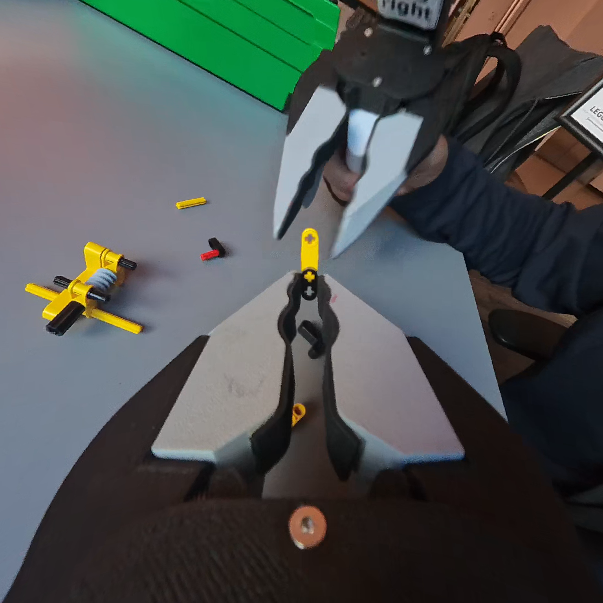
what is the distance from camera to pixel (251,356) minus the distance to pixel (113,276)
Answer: -8.0 cm.
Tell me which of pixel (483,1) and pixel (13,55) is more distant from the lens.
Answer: Pixel (483,1).
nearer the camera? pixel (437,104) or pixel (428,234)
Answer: Pixel (437,104).
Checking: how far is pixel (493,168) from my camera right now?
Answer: 97.2 cm.
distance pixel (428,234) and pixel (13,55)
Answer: 40.8 cm.
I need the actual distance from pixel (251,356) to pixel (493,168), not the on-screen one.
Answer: 115.6 cm.
